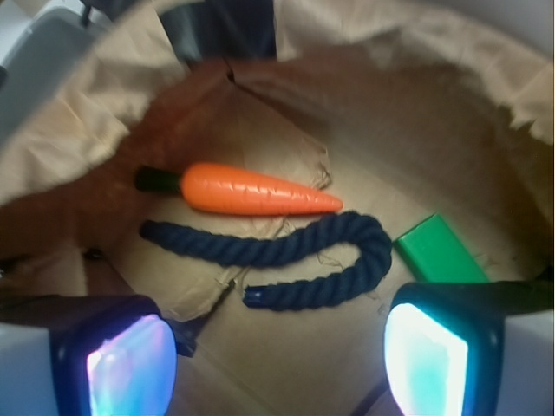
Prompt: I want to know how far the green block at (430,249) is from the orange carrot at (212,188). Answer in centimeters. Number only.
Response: 13

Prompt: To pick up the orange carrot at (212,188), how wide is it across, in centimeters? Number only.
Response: 2

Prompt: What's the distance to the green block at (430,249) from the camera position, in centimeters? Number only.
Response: 16

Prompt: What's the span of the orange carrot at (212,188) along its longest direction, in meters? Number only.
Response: 0.10

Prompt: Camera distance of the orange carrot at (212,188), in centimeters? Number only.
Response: 17

